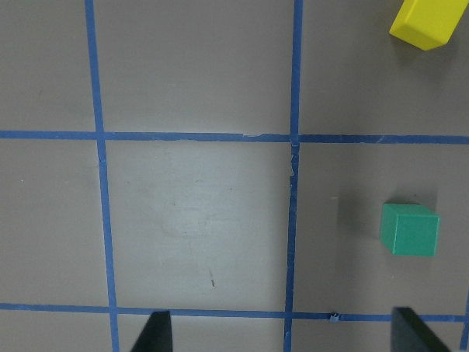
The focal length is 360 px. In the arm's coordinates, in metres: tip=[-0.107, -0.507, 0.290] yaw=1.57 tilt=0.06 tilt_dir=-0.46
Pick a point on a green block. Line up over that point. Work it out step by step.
Green block: pixel (409, 225)
Going straight down, the gripper lands at: (268, 193)
Gap right in the image ≈ 0.157 m
Gap up in the image ≈ -0.030 m
Image right, in the arm's axes = (cos(yaw), sin(yaw)) = (cos(1.57), sin(1.57)) = (0.001, 1.000)
Image up, in the arm's axes = (-sin(yaw), cos(yaw)) = (-1.000, 0.001)
Move = gap right · image right + gap up · image up = 0.157 · (0.001, 1.000) + (-0.030) · (-1.000, 0.001) = (0.030, 0.157) m
Goal = tip + move = (-0.107, -0.507) + (0.030, 0.157) = (-0.077, -0.350) m
Distance to move = √(0.030² + 0.157²) = 0.160 m
Already lined up (within 0.02 m)? 0.160 ≥ 0.02, so no
